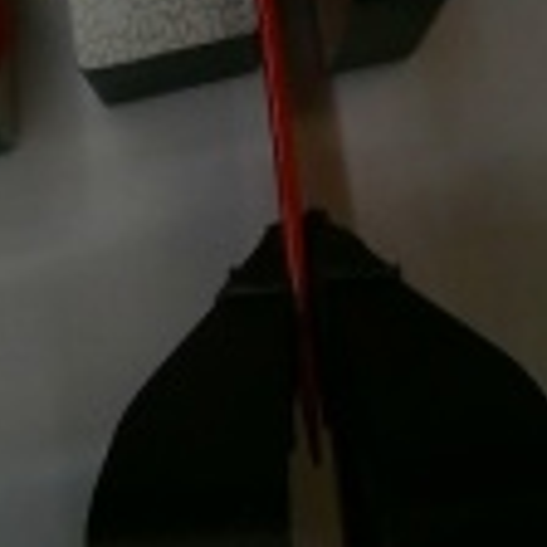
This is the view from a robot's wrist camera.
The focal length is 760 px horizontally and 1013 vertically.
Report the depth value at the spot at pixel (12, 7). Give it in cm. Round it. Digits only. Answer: 14
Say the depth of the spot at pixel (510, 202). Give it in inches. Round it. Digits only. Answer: 6
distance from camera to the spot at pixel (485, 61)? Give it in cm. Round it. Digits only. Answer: 15
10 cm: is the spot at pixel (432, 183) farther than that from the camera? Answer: yep
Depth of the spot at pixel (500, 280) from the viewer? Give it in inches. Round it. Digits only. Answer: 6
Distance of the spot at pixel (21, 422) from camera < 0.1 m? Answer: nope
